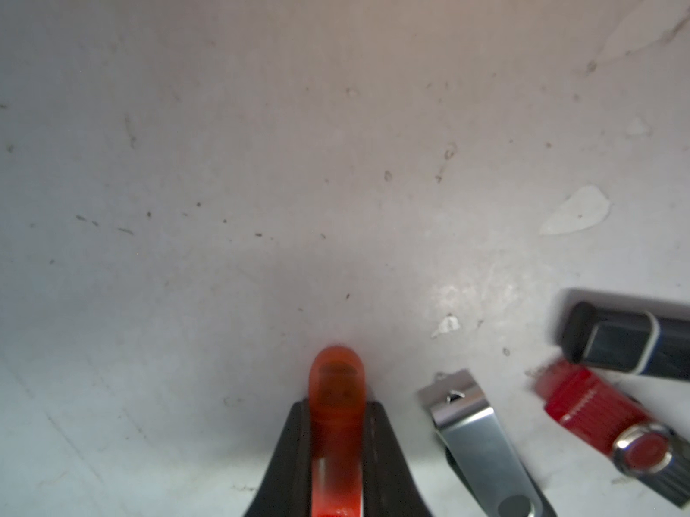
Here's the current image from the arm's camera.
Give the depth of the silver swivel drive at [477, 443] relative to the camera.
9.0 centimetres
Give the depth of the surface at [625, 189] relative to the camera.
7.7 centimetres
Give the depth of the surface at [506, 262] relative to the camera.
8.3 centimetres
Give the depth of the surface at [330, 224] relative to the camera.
8.2 centimetres
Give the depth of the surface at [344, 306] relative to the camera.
8.8 centimetres
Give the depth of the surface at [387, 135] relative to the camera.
7.6 centimetres
